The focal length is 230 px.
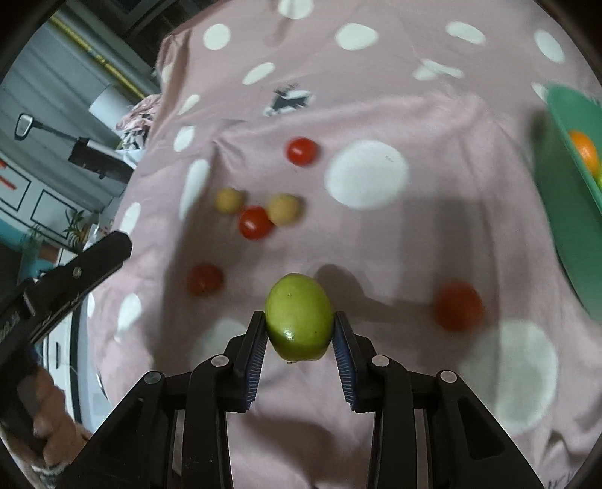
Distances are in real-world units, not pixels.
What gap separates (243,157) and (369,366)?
228mm

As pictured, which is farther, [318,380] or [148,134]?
[148,134]

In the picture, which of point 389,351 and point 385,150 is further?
point 385,150

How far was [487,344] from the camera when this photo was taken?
0.095 metres

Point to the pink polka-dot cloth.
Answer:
(376, 94)

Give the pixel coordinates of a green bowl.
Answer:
(564, 211)

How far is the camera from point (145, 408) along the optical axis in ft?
0.159

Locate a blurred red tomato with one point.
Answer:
(457, 306)

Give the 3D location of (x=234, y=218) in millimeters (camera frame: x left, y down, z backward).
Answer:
(63, -38, -213)

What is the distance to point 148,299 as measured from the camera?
227 millimetres

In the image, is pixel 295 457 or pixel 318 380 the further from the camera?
pixel 318 380

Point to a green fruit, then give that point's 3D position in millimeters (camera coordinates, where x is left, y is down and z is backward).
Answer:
(298,317), at (1, 28, -107)

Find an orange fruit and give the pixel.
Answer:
(584, 151)

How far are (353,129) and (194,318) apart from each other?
22.1 cm

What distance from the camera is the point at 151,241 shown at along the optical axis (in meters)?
0.261

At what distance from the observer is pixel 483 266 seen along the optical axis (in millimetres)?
110

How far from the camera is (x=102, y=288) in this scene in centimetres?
28.6

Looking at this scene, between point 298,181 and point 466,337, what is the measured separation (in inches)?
7.07

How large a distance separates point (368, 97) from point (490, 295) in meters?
0.190

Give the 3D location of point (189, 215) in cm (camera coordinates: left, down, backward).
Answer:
(10.5, -4.0, -19.9)

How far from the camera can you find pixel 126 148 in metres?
0.485

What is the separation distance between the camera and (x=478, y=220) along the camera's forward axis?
4.70 inches
